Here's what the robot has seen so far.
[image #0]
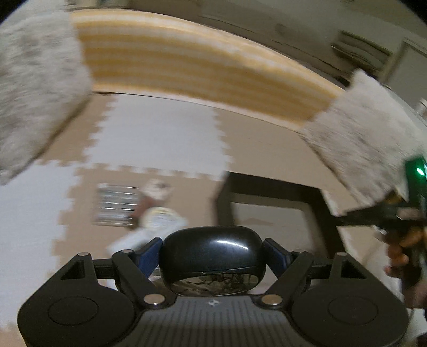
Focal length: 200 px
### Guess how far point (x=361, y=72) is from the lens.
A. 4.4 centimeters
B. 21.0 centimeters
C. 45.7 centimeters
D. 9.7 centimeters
C. 45.7 centimeters

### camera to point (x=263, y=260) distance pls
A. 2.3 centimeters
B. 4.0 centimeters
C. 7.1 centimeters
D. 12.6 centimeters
D. 12.6 centimeters

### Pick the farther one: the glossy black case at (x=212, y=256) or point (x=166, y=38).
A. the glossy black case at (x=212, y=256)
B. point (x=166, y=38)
B. point (x=166, y=38)

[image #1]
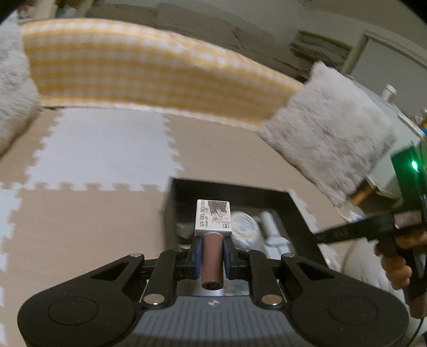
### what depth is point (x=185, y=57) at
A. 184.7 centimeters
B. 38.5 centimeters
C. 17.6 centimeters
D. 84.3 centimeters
B. 38.5 centimeters

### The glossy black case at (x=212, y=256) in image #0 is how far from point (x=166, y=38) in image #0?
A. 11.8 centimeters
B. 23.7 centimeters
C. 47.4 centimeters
C. 47.4 centimeters

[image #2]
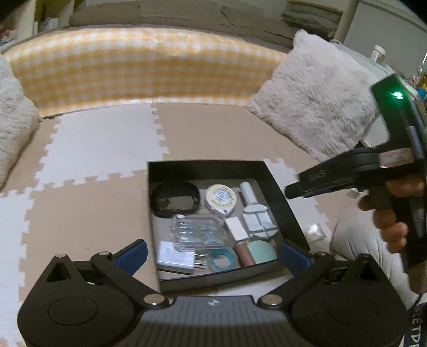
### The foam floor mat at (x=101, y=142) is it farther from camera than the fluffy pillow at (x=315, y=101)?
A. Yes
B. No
B. No

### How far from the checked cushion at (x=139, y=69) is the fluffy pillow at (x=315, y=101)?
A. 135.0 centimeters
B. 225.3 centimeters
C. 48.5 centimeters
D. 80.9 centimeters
C. 48.5 centimeters

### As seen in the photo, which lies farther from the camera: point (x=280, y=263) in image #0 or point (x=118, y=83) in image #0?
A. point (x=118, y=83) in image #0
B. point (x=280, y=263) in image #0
A. point (x=118, y=83) in image #0

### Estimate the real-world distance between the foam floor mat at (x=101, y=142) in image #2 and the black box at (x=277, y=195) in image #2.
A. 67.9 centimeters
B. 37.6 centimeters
B. 37.6 centimeters

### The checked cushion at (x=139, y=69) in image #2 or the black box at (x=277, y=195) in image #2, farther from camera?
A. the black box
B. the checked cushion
B. the checked cushion

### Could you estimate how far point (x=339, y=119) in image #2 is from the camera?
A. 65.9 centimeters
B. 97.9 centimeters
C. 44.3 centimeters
C. 44.3 centimeters

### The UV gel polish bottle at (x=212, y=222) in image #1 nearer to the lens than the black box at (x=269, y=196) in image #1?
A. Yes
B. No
A. Yes

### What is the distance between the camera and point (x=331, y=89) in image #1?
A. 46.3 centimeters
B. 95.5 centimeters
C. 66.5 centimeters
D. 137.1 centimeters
A. 46.3 centimeters

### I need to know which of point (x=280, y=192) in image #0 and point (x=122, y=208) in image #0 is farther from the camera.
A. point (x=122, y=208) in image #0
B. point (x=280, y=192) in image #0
B. point (x=280, y=192) in image #0

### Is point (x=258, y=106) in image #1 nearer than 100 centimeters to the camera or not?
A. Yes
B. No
A. Yes

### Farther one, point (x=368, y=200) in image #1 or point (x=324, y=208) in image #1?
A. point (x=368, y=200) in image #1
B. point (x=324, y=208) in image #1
A. point (x=368, y=200) in image #1

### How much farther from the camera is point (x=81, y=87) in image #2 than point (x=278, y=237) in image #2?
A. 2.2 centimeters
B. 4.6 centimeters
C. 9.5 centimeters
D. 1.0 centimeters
C. 9.5 centimeters

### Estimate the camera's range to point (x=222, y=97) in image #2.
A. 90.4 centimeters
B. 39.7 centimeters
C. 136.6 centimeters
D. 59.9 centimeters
D. 59.9 centimeters

